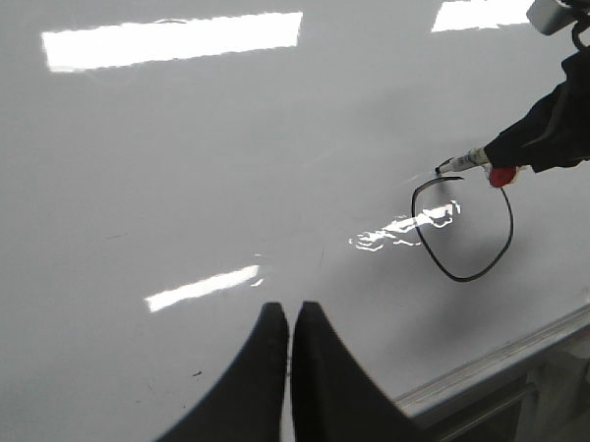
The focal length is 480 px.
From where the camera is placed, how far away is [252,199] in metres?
0.387

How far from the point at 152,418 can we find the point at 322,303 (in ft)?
0.485

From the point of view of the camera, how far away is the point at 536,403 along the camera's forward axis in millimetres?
591

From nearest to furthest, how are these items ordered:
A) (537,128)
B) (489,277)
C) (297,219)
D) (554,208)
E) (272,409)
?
(272,409) → (537,128) → (297,219) → (489,277) → (554,208)

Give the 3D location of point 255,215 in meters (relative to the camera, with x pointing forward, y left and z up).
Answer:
(0.386, 0.032, 0.004)

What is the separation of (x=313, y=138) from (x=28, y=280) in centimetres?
24.3

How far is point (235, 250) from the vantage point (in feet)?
1.225

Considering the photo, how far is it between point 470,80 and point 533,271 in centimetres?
20.9

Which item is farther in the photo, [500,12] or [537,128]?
[500,12]

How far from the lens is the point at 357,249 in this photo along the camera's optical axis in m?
0.419

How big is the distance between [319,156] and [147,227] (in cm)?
15.8

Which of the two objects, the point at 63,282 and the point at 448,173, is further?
the point at 448,173

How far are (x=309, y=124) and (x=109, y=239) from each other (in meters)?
0.192

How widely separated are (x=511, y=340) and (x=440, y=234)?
12.1 centimetres

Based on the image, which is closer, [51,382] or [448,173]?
[51,382]

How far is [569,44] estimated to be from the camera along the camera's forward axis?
1.977 feet

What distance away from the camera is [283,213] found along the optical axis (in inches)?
15.62

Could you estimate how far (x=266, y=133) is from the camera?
404 mm

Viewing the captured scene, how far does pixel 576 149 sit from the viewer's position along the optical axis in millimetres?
317

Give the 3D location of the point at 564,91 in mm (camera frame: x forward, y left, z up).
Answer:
(327, -181, 87)

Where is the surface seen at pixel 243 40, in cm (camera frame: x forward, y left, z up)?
(40.9, 4.4, 15.4)

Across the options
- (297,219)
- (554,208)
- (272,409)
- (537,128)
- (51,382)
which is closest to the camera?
(272,409)

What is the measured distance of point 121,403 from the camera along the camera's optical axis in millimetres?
321
